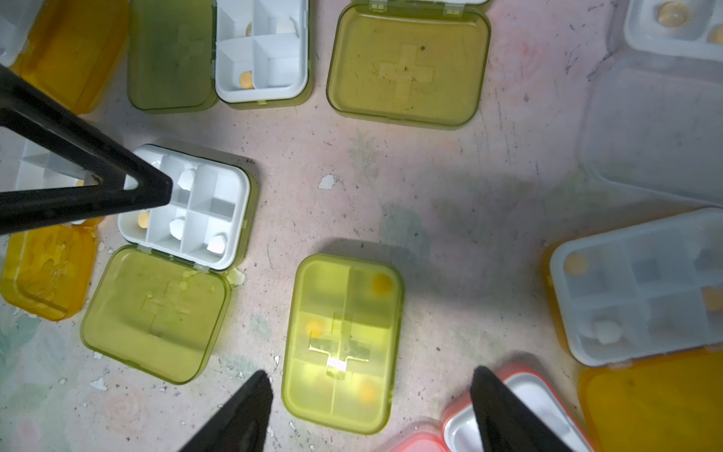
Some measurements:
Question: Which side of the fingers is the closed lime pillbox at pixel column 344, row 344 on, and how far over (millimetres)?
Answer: 12 mm to the left.

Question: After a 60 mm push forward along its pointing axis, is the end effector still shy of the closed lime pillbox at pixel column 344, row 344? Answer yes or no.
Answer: No.

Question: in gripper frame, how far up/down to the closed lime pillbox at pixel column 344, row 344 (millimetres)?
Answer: 38 mm down.

